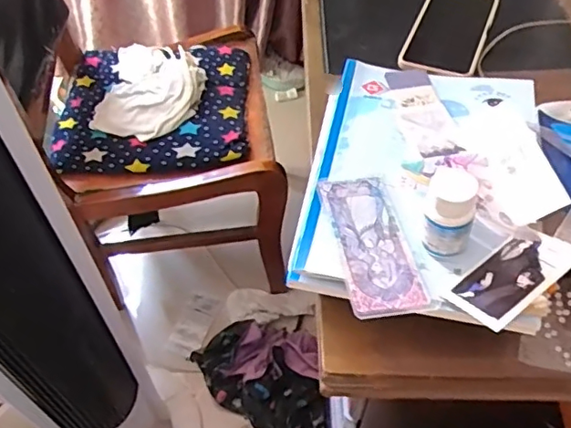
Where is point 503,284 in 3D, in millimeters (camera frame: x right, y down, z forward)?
(151, 49, 398)

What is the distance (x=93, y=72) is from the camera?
121.0 centimetres

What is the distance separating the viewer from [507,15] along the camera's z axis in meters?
0.69

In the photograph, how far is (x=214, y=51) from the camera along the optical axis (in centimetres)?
122.4

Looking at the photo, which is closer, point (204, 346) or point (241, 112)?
point (241, 112)

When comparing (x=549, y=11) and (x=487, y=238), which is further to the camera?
(x=549, y=11)

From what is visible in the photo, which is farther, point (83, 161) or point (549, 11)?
point (83, 161)

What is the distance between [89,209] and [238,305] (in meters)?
0.43

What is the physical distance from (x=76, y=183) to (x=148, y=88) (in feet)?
0.84

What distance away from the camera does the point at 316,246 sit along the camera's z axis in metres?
0.43

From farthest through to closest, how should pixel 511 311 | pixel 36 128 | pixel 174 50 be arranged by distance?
pixel 174 50, pixel 36 128, pixel 511 311

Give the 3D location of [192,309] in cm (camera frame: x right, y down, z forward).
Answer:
(-22.7, 23.0, 131.7)

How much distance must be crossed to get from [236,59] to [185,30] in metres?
0.64

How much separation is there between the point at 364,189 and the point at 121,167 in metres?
0.69

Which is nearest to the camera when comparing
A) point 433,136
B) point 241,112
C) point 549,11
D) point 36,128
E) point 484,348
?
point 484,348

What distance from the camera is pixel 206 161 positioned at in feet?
3.38

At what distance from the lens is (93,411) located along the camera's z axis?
0.87 meters

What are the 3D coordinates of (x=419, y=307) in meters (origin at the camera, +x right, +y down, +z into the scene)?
(0.093, 0.065, 0.396)

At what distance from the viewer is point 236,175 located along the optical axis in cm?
101.3

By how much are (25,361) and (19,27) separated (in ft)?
1.88

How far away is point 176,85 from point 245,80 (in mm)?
151

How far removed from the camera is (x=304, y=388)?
3.624 ft

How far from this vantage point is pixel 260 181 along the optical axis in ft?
3.42
